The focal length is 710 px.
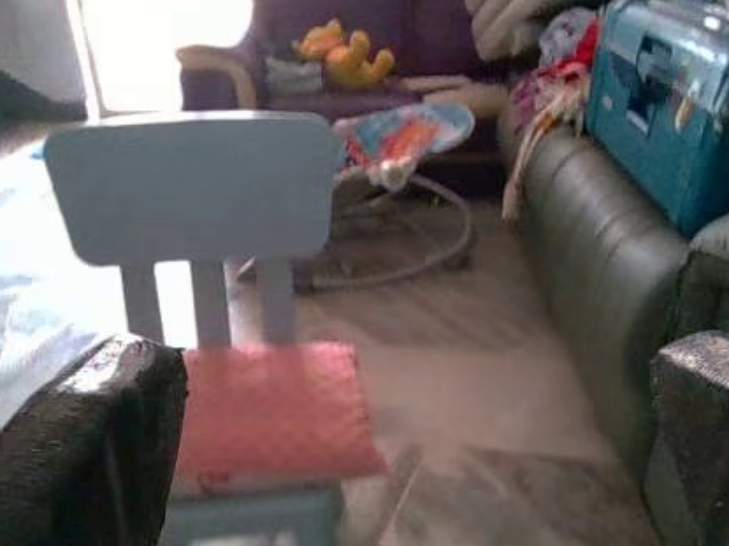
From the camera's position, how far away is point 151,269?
3.120 ft

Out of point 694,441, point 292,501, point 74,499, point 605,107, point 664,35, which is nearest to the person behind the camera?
point 74,499

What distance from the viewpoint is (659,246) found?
990mm

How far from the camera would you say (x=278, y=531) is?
79.8 cm

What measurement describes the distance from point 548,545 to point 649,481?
18.1 centimetres

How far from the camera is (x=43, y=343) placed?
63.59 inches

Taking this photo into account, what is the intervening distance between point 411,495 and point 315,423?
44.4 centimetres

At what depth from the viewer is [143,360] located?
0.09m

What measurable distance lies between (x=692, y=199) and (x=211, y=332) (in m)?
0.67

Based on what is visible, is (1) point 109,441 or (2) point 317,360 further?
(2) point 317,360

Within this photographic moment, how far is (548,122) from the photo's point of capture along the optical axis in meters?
1.57

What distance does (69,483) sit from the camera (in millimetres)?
65

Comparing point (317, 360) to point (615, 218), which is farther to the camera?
point (615, 218)

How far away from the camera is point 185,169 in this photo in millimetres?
906

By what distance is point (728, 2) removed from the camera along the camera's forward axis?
1153 mm

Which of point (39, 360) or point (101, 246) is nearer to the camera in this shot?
point (101, 246)

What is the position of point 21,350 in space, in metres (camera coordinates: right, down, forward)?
(-0.755, 0.171, 1.595)

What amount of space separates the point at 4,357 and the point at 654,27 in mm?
1420

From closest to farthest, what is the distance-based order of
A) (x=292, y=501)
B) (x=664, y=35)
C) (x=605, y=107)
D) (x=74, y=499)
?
(x=74, y=499)
(x=292, y=501)
(x=664, y=35)
(x=605, y=107)

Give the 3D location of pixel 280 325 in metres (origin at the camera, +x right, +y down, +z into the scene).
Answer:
(-0.113, 0.070, 0.966)

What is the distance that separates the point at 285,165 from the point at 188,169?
11.9 centimetres

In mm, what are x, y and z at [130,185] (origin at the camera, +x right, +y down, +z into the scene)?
(-288, -108, 904)

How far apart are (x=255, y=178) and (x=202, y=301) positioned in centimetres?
17.8
